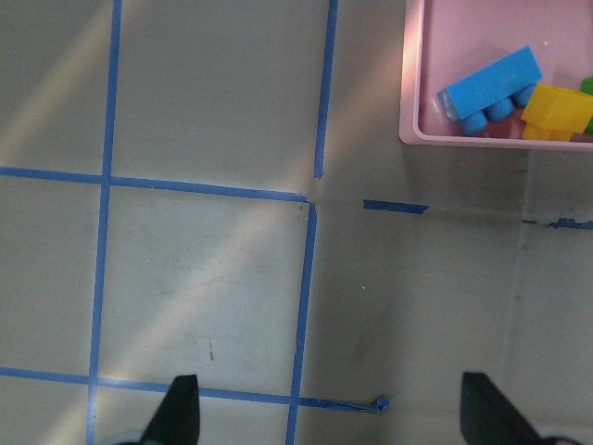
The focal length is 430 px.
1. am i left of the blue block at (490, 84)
yes
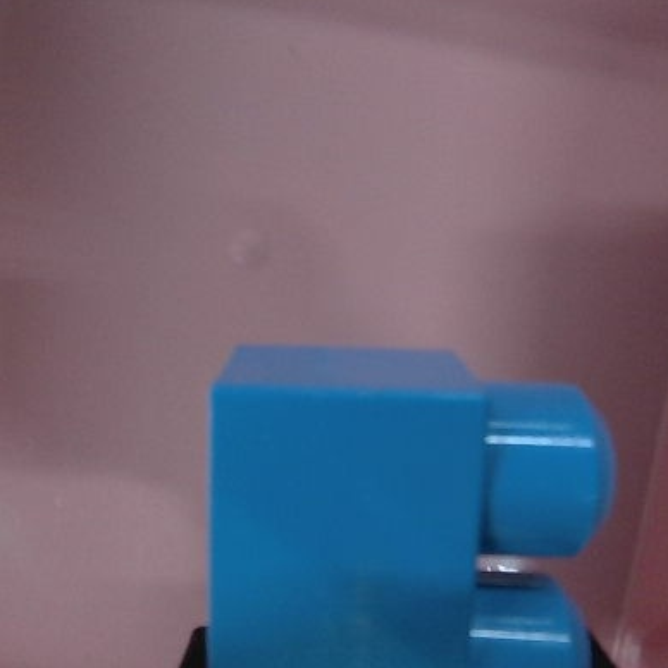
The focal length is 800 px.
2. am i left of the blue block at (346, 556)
no
